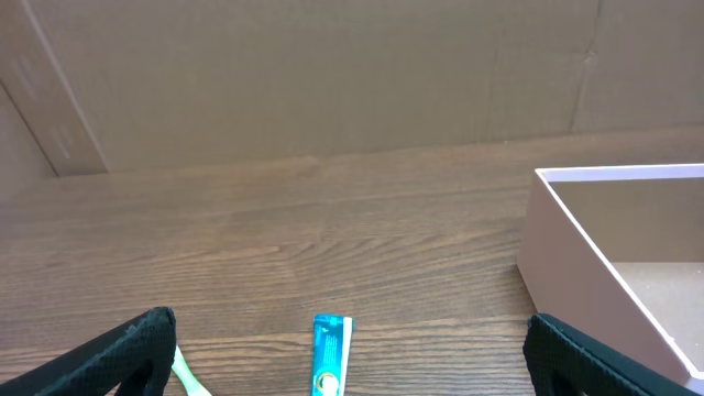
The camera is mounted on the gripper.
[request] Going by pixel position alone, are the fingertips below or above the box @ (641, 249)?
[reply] Below.
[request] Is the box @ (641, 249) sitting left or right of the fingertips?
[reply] Right.
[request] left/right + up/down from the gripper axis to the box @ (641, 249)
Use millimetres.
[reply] Right by 265 mm, down by 112 mm.
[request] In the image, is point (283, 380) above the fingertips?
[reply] No.
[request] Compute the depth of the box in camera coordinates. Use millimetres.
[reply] 325 mm.
